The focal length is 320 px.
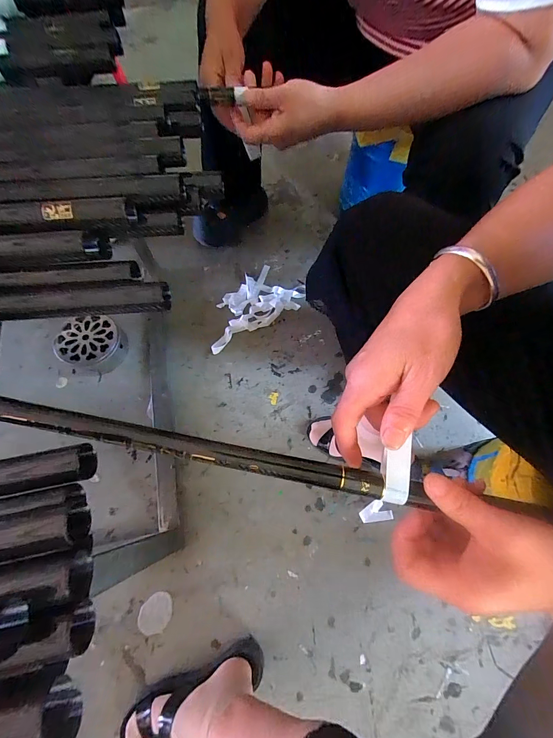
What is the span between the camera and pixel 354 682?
1.816 feet

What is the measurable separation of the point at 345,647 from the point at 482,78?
0.857 m

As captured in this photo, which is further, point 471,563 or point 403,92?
point 403,92

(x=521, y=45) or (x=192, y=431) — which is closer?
(x=521, y=45)

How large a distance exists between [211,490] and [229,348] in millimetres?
331

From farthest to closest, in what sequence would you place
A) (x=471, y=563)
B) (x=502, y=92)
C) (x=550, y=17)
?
1. (x=502, y=92)
2. (x=550, y=17)
3. (x=471, y=563)

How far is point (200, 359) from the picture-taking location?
2.560ft

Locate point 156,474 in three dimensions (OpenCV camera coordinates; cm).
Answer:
(-25.6, 22.5, 68.2)

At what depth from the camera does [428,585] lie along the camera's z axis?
0.682ft

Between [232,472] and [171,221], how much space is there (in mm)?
558

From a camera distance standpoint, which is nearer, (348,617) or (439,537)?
(439,537)

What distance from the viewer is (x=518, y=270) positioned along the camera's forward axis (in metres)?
0.255

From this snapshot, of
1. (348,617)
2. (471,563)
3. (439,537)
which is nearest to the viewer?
(471,563)

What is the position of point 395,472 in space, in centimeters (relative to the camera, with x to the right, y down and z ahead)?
(8.4, 7.3, 22.6)

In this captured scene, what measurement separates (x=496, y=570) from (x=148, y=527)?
24.60 inches

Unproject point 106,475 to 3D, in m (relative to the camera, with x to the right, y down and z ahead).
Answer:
(-0.365, 0.228, 0.688)

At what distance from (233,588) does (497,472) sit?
0.504m

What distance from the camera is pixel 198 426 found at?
722 millimetres

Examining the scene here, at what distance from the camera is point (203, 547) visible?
2.074 feet

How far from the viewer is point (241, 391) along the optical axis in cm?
75.4

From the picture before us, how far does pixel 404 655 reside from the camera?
566 mm

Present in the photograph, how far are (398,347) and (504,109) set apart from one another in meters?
0.372

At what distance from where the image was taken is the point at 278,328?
0.816 m
